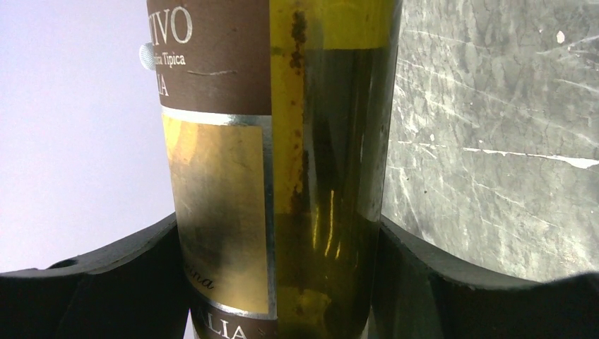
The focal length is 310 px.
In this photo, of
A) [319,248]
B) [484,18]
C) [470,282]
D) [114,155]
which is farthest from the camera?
[114,155]

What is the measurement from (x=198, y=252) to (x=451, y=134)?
0.297 metres

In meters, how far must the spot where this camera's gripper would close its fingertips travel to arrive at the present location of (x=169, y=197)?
0.611

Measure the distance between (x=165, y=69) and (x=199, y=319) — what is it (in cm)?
7.6

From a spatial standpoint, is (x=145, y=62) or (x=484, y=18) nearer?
(x=484, y=18)

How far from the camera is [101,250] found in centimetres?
8.1

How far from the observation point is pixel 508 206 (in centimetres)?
26.3

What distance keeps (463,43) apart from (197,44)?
29.5 cm

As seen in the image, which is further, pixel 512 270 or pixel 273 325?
pixel 512 270

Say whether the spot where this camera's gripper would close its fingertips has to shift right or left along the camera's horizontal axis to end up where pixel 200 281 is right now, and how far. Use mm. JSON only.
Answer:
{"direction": "left", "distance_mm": 24}

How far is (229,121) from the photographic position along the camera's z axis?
70mm

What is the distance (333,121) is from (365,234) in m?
0.039

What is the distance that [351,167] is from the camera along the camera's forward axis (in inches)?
3.16

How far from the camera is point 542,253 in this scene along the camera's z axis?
0.789 ft

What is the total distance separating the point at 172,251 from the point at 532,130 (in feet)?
0.884

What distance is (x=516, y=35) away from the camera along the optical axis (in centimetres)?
23.8

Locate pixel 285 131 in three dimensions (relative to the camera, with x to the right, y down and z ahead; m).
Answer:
(-0.003, -0.009, 0.071)

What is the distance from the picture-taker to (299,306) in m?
0.089

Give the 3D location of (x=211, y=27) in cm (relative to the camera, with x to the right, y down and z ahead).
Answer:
(-1.8, -3.0, 6.4)

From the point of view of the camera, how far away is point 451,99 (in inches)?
12.02

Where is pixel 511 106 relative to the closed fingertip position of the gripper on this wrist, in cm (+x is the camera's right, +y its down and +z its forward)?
(18.2, -7.1, 10.0)

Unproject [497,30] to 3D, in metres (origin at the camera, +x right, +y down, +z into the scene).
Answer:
(0.166, -0.118, 0.252)

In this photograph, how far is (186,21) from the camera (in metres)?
0.066

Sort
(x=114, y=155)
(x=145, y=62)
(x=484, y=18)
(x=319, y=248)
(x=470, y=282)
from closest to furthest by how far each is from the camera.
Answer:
(x=470, y=282), (x=319, y=248), (x=484, y=18), (x=145, y=62), (x=114, y=155)

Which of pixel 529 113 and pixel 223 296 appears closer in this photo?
pixel 223 296

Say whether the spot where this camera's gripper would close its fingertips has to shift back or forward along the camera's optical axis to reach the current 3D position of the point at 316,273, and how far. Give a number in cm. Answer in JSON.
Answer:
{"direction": "back", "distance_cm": 6.3}

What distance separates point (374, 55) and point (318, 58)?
16mm
